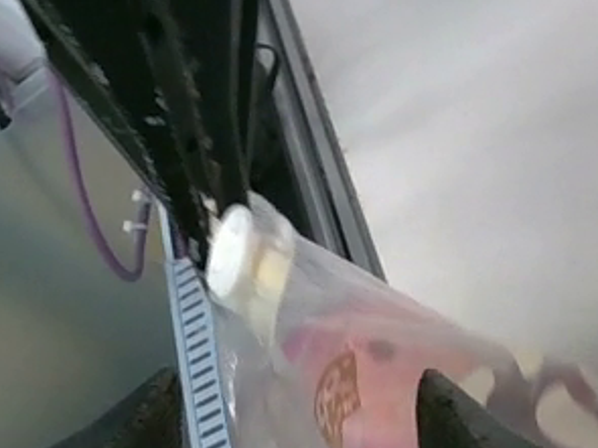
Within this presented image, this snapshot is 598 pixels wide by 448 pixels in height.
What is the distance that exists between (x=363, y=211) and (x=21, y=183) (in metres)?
0.319

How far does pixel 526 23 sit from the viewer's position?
49.5 centimetres

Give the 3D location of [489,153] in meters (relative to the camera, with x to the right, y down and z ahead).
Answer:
(0.111, -0.041, 0.467)

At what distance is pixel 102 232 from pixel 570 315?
0.346 m

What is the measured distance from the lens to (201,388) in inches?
19.01

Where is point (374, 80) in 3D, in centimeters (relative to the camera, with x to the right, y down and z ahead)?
(5.0, -9.5, 54.1)

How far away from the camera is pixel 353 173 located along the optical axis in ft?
1.687

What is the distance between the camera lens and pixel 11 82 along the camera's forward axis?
710 millimetres

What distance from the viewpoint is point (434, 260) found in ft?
1.486

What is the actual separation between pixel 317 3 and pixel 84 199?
0.755 feet

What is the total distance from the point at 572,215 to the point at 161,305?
275mm

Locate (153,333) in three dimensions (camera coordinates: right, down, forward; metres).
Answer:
(-0.099, 0.075, 0.536)

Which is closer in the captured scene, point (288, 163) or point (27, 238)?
point (288, 163)

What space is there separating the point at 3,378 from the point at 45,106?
0.240m

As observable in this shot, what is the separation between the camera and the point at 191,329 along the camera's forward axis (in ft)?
1.668

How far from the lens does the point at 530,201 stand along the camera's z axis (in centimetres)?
43.8

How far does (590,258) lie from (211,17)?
304mm

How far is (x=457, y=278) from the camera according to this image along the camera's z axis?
0.441 metres

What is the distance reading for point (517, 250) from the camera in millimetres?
429

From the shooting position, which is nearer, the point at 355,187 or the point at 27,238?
the point at 355,187
